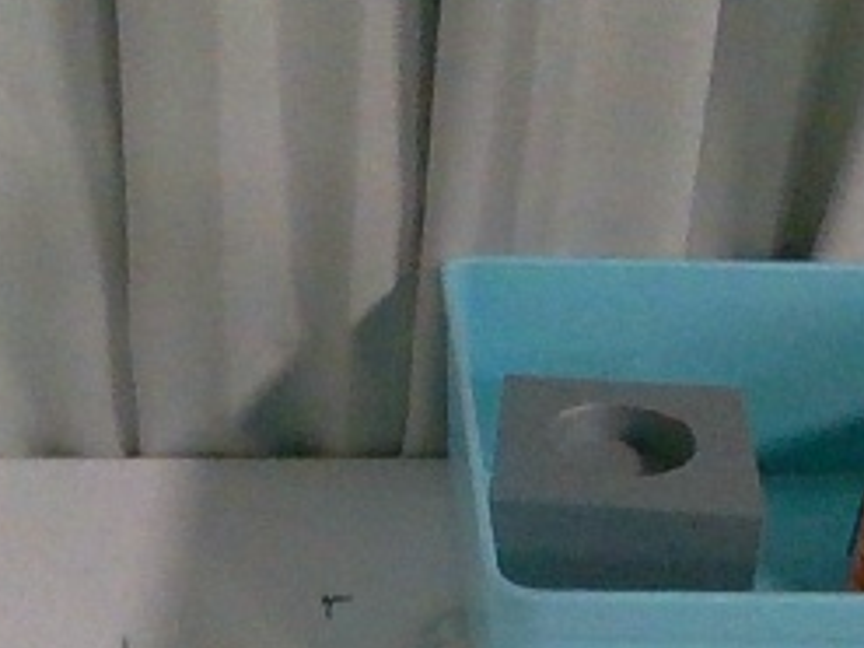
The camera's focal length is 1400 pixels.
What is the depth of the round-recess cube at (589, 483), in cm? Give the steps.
Actual size ≈ 8.7 cm
Opposite edges: (491, 483), (757, 483)
Size in pixels = 757 - 491 = 266 px
Depth = focal length × actual size / size in pixels = 1400 × 8.7 / 266 = 45.8 cm
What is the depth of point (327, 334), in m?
0.591
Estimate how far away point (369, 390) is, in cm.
60.7
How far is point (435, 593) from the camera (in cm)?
55.5
